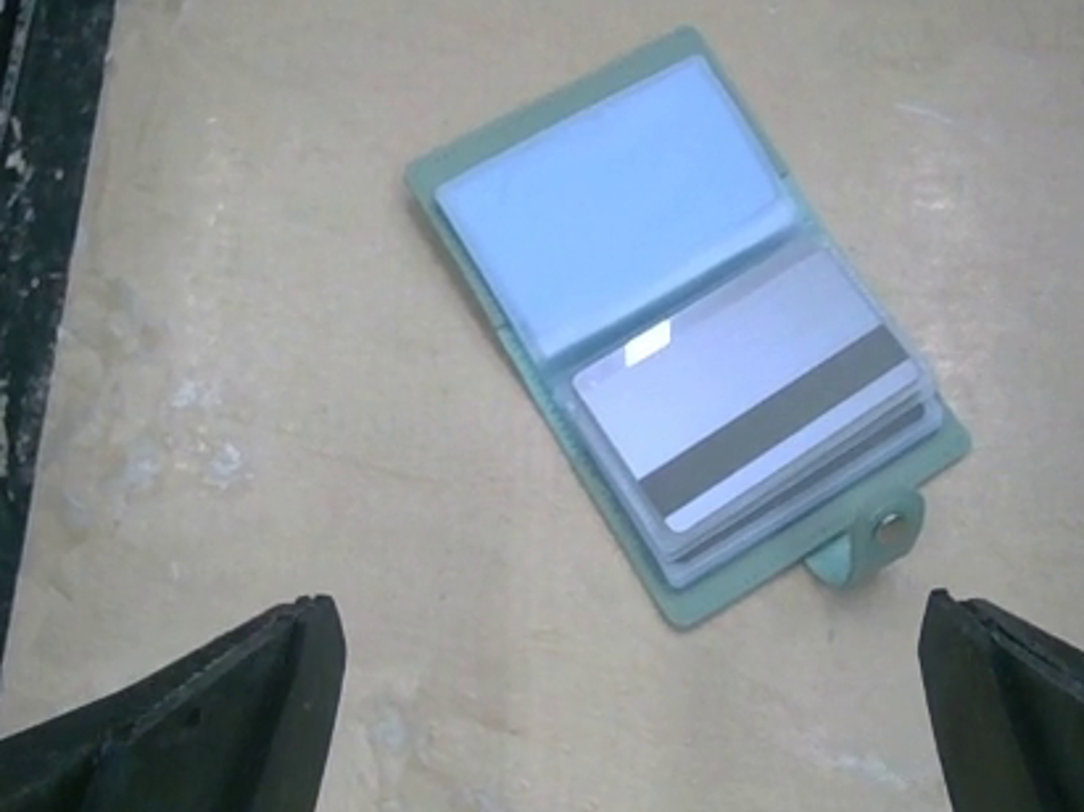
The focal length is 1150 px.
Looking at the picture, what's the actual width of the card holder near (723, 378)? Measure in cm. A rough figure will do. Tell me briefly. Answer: To fit around the card holder near (723, 378), the fingers should spread 10 cm.
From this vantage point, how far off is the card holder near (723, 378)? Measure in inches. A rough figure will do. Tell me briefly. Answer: From the lens, the card holder near (723, 378) is about 13 in away.
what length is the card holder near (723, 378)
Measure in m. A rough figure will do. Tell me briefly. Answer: The longest side of the card holder near (723, 378) is approximately 0.17 m.
